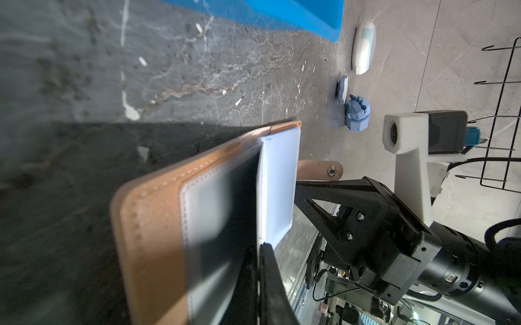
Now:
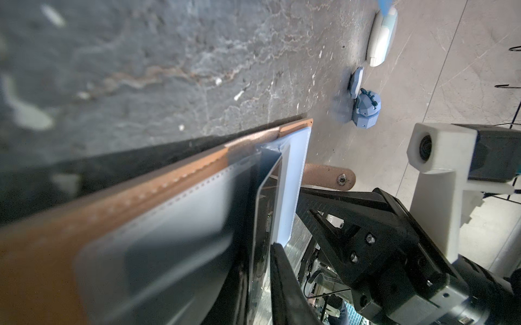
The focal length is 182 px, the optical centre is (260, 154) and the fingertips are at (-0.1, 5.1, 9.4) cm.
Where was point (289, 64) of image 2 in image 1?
[276, 78]
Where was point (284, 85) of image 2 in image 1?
[273, 94]
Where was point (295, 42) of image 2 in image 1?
[279, 60]
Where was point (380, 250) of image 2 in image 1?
[370, 224]
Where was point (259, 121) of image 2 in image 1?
[254, 121]
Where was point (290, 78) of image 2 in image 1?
[277, 88]
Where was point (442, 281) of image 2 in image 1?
[419, 238]
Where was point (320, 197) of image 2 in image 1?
[314, 187]
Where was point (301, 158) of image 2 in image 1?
[293, 155]
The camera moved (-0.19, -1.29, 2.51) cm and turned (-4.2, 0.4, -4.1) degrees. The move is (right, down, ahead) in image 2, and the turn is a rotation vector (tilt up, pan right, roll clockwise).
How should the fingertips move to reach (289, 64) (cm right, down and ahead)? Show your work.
Match in image 1: (276, 78)
Lens distortion: small
With the camera's turn undone = (276, 78) rotated by (4.2, -0.4, 4.1) degrees = (281, 63)
Parallax in x = 281 - 289 = -8 px, too small to triangulate
Estimated depth ≈ 10.1 cm
Right of the camera ≈ 1.7 cm
Down from the camera ≈ -4.6 cm
Offset = (right, down, depth) - fingertips = (1.7, -4.6, 10.1) - (-0.1, 5.1, 9.4) = (1.8, -9.7, 0.7) cm
Would the fingertips close on that exact spot? no
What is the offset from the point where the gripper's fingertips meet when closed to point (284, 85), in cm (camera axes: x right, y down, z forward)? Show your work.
Match in image 1: (273, 94)
Lens distortion: small
With the camera's turn undone = (273, 94) rotated by (4.2, -0.4, 4.1) degrees = (277, 80)
Parallax in x = 277 - 284 = -7 px, too small to triangulate
Estimated depth ≈ 10.2 cm
Right of the camera ≈ 1.4 cm
Down from the camera ≈ -3.6 cm
Offset = (right, down, depth) - fingertips = (1.4, -3.6, 10.2) - (-0.1, 5.1, 9.4) = (1.5, -8.7, 0.8) cm
Would the fingertips close on that exact spot? no
